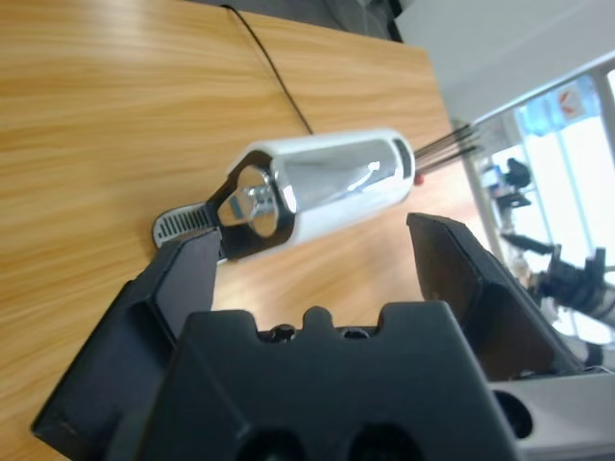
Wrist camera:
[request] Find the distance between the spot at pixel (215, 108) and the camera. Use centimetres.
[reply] 44.3
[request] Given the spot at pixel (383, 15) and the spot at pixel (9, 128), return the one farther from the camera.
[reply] spot at pixel (383, 15)
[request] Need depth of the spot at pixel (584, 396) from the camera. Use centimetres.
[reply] 4.6
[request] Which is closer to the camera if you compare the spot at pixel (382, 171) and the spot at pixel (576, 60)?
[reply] spot at pixel (382, 171)
